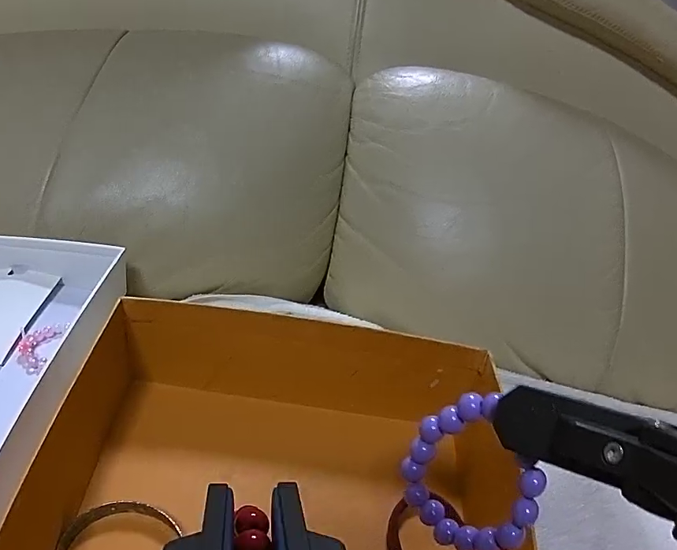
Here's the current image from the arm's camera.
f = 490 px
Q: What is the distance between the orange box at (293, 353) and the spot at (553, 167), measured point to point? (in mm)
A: 297
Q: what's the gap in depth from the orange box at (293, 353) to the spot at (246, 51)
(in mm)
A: 183
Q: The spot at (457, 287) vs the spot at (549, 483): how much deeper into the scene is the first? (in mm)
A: 108
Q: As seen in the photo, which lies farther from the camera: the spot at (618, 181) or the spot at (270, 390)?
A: spot at (618, 181)
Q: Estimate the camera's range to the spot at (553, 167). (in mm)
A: 398
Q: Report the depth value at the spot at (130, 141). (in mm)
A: 370
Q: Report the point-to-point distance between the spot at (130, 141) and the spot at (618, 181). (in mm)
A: 433
